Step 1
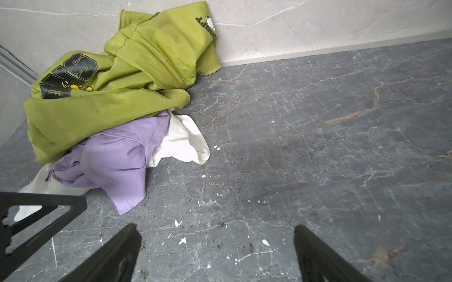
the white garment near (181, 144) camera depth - 0.260 m.
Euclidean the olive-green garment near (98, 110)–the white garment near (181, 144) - 0.132 m.
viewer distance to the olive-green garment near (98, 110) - 0.240 m.
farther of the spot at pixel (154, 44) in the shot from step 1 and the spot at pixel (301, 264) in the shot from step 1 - The spot at pixel (154, 44) in the shot from step 1.
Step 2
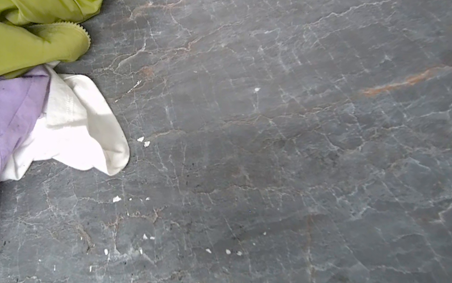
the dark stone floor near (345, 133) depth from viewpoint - 0.276 m.
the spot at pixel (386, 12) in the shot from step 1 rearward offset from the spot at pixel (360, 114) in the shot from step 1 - 0.046 m.
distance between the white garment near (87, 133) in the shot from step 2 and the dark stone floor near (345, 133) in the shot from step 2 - 0.200 m.
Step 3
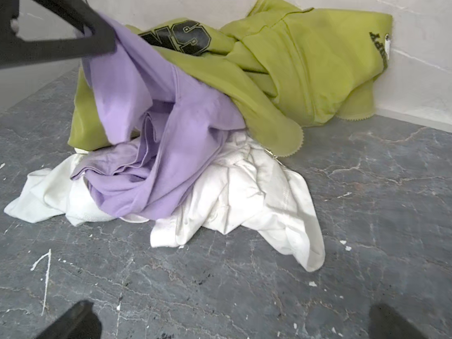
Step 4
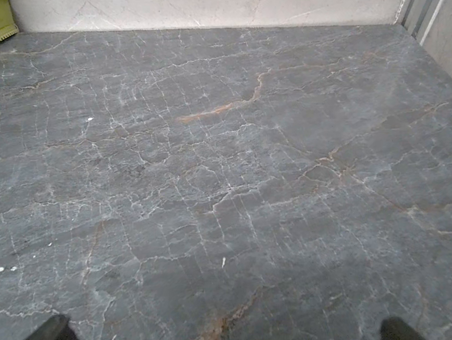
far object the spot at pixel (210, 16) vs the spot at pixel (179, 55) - The spot at pixel (210, 16).
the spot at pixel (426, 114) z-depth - 0.293 m.
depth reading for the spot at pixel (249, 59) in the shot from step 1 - 0.389 m.
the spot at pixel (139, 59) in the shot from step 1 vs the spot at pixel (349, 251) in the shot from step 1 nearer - The spot at pixel (349, 251) in the shot from step 1.
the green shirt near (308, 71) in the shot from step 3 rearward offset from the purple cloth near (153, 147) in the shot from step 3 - 0.043 m.
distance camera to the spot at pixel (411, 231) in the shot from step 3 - 0.282 m.
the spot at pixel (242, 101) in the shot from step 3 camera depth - 0.273 m.
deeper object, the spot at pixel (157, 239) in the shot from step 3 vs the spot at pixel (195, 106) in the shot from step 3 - The spot at pixel (157, 239) in the shot from step 3.
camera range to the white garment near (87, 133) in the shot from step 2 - 0.228 m.
